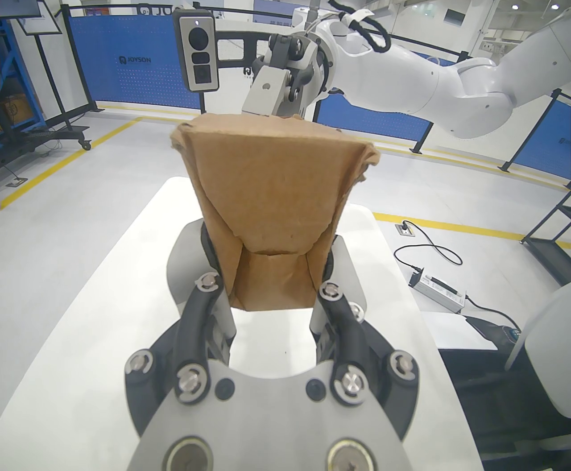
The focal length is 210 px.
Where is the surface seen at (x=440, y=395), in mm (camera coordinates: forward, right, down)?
(291, 247, 230)

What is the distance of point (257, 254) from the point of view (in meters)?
0.108

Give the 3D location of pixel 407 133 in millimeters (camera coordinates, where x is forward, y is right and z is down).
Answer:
(2808, 1836, -1440)

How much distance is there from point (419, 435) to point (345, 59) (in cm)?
48.4

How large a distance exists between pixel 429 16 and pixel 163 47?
369.4 centimetres

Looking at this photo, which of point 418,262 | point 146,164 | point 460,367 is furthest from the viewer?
point 146,164

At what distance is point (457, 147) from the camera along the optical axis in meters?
2.980

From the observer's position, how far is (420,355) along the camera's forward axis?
0.333 m

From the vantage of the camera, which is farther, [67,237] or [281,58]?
[67,237]

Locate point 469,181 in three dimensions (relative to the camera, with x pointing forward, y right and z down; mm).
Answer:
(2338, 2278, -664)

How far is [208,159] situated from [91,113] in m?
3.823

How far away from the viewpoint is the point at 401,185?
2085mm

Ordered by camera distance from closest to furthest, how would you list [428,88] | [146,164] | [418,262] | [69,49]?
1. [428,88]
2. [418,262]
3. [146,164]
4. [69,49]

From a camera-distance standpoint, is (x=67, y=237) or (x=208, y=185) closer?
(x=208, y=185)

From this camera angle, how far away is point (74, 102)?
238.6 cm

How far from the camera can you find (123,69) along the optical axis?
238.2cm

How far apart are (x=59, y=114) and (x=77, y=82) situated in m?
0.561

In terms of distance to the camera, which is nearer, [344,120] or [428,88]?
[428,88]

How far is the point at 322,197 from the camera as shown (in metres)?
0.088

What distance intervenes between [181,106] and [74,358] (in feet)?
10.491

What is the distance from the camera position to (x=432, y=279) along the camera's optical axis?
3.784ft

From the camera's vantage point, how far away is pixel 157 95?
259.4 centimetres

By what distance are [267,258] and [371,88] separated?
303mm
